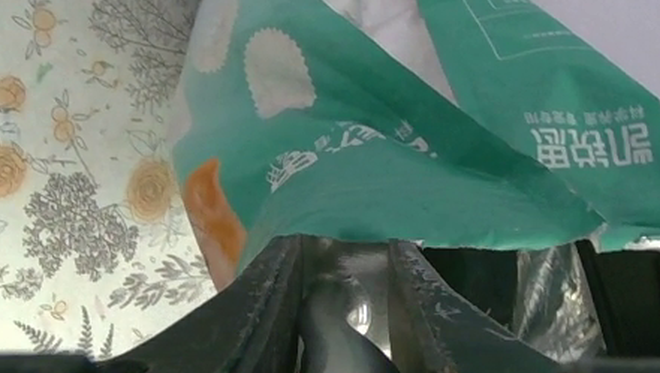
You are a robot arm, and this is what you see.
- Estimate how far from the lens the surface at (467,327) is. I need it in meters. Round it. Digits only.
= 0.09
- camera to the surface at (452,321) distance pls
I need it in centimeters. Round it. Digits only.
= 9
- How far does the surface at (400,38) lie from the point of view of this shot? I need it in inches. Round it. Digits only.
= 9
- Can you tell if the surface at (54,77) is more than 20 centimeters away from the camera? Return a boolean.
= true
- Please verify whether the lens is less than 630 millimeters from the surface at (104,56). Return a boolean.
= true
